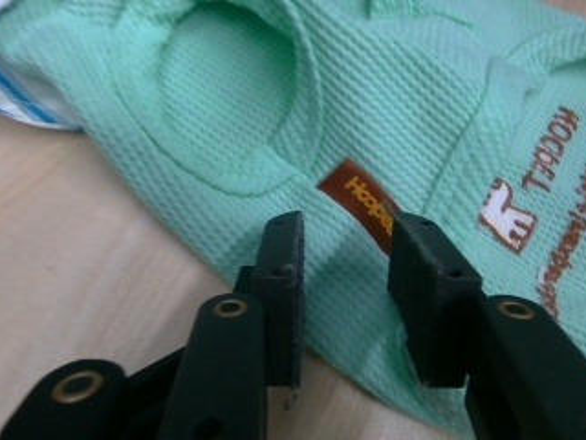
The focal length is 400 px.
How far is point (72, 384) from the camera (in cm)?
5.6
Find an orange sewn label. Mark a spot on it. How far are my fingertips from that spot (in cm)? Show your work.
Where the fingertips would meet: at (347, 246), depth ≈ 11.4 cm
Orange sewn label: at (363, 198), depth ≈ 10.2 cm
Ahead = object depth − fingertip depth = 10.2 − 11.4 = -1.2 cm
Right of the fingertips ≈ 0.3 cm
Down from the fingertips ≈ -1.3 cm
Total distance = √(ahead² + right² + down²) = √((-1.2)² + 0.3² + (-1.3)²) = 1.8 cm
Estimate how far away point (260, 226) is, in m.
0.10
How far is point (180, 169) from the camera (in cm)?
9.8
